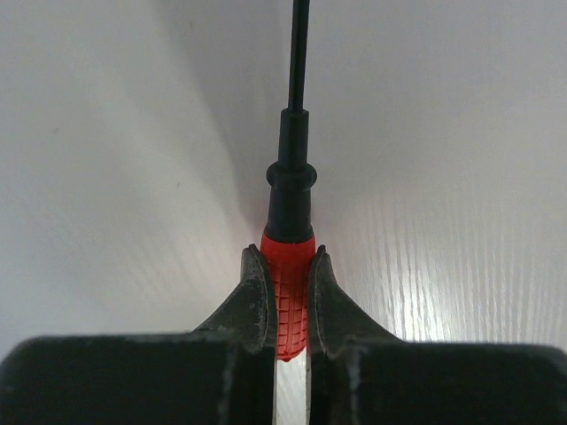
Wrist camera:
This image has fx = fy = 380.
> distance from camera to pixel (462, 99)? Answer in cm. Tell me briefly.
About 13.4 centimeters from the camera.
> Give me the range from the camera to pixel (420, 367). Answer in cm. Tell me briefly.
About 3.2 centimeters from the camera.
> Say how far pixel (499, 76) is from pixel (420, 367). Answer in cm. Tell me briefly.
About 13.1 centimeters, straight-line.
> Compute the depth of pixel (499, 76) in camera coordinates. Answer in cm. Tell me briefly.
Depth: 12.9 centimeters.
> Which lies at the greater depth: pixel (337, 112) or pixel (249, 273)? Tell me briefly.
Pixel (337, 112).
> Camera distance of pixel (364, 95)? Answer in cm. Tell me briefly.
13.4 centimeters.
